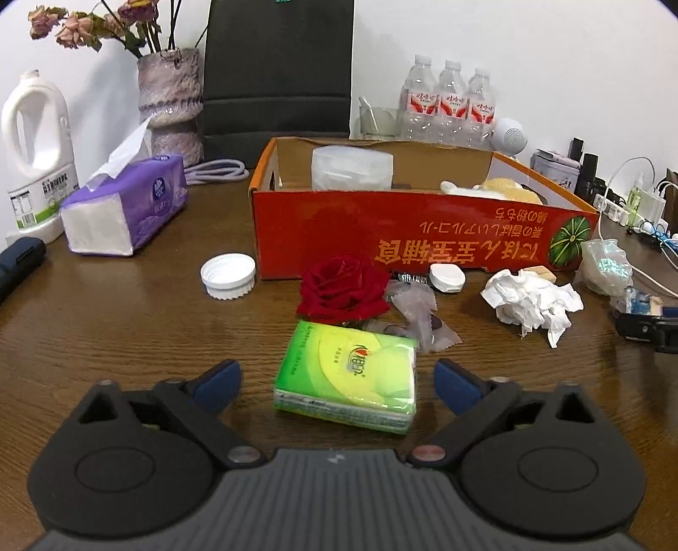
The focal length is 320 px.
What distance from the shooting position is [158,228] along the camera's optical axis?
30.2cm

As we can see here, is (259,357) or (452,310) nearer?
(259,357)

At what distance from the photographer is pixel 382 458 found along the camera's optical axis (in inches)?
2.29

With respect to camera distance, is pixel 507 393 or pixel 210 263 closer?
pixel 507 393

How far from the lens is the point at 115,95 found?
0.508 m

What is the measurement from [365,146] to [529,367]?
0.342 m

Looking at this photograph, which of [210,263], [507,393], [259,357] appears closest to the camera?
[507,393]

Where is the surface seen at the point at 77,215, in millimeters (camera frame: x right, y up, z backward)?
(-260, 69, -233)

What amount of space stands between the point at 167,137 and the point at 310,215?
0.467 meters

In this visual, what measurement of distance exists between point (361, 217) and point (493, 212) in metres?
0.106

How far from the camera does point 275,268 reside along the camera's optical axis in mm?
235

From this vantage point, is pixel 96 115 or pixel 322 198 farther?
pixel 96 115

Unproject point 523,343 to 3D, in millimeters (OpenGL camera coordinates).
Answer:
(130, -41, -192)

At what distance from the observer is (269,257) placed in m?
0.228

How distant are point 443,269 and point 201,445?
0.712 feet

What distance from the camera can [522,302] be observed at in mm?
178

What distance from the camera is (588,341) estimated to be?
19.1cm

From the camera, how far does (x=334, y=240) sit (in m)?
0.226

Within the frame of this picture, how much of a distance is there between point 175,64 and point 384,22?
0.405 metres

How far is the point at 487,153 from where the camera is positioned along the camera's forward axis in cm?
41.7

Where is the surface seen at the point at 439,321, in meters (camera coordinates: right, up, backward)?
(0.066, -0.024, -0.196)

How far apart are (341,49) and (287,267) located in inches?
16.29

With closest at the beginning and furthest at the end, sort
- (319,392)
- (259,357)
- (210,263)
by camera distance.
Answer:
(319,392) < (259,357) < (210,263)
